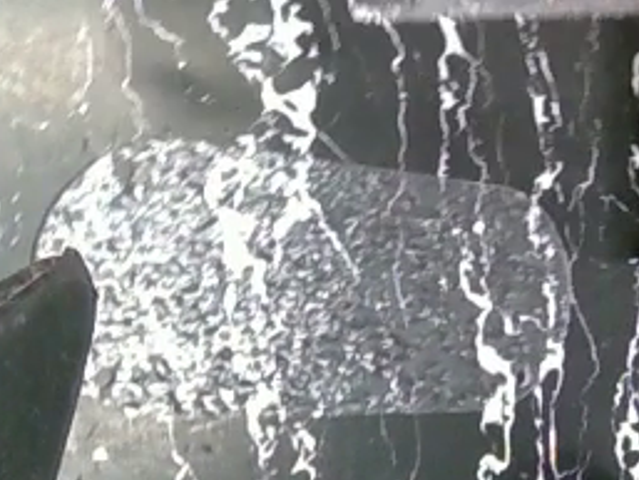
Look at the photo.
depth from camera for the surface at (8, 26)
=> 38.1 cm
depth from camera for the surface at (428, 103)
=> 49.0 cm
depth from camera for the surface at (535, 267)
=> 53.2 cm
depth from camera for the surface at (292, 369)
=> 45.3 cm
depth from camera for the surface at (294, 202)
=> 45.1 cm
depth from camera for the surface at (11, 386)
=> 12.2 cm
